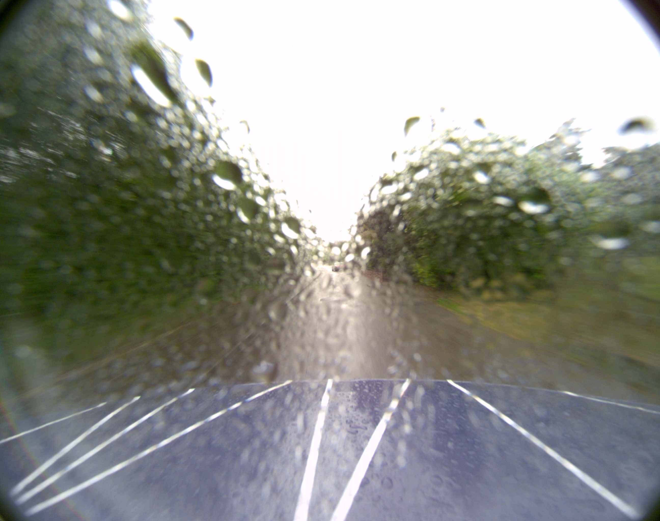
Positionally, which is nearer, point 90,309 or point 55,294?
point 55,294

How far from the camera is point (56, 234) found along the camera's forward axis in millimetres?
3227

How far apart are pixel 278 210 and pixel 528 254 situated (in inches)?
689

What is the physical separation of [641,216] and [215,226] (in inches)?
780

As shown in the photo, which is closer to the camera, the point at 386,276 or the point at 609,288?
the point at 609,288

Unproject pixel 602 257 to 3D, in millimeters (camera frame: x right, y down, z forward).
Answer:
(4560, -98, 3893)

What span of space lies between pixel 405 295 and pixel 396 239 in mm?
3670

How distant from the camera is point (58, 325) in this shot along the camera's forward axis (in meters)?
3.42

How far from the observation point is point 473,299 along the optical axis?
743 cm

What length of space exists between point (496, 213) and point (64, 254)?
9666mm

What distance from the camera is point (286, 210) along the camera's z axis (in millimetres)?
19042

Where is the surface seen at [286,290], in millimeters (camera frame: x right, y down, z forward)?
(-2598, 1550, 13315)

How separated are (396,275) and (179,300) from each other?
1039 cm

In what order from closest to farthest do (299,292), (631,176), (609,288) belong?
1. (609,288)
2. (299,292)
3. (631,176)

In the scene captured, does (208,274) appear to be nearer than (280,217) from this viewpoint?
Yes

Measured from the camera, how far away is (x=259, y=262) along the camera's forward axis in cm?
1135

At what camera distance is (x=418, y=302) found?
8885 millimetres

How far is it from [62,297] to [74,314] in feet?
1.10

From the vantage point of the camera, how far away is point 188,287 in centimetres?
693

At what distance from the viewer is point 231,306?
7.78 metres

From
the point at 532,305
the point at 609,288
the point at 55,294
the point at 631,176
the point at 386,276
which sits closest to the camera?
the point at 55,294

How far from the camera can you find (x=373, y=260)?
1767 cm

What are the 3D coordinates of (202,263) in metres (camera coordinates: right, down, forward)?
(-3.49, 0.00, 6.26)
